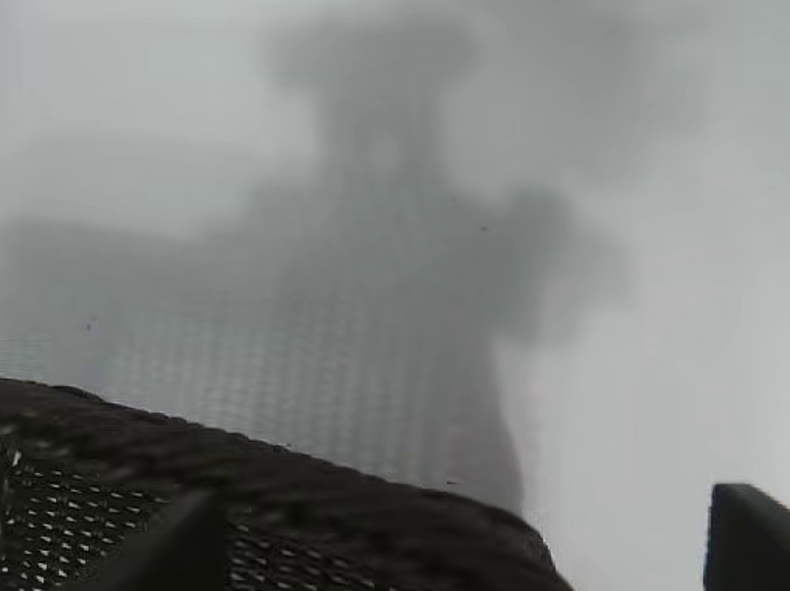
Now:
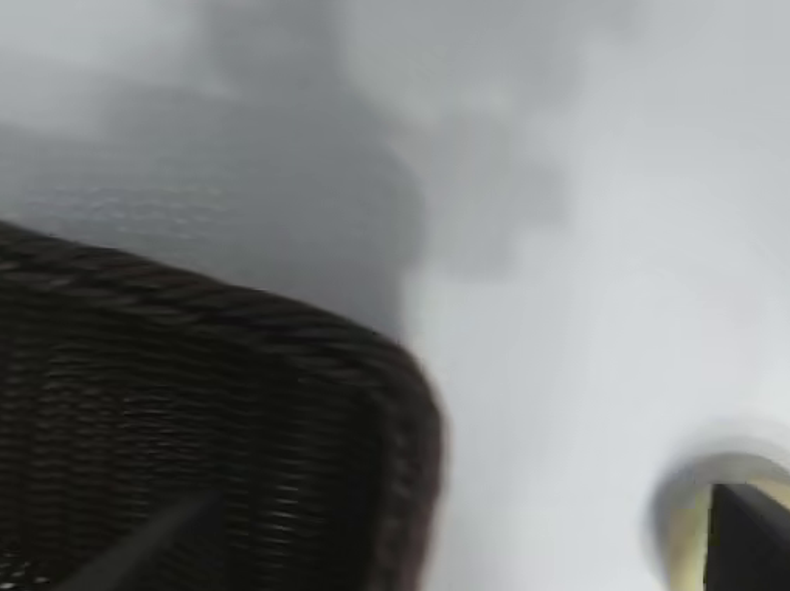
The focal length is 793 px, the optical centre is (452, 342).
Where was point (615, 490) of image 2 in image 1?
out of view
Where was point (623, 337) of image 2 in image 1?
out of view
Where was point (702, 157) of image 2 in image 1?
out of view
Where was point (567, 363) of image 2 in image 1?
out of view
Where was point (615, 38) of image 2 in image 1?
out of view
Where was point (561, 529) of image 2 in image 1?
out of view
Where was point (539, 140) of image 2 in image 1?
out of view
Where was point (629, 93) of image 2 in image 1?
out of view
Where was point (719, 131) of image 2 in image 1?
out of view
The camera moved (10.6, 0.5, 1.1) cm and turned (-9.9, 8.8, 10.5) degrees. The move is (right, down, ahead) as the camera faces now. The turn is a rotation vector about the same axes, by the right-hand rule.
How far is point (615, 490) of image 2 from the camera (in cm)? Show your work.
Match in image 1: out of view, so can't triangulate
Depth ≈ 28.9 cm
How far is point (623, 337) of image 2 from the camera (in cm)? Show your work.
Match in image 1: out of view, so can't triangulate
Depth ≈ 28.6 cm
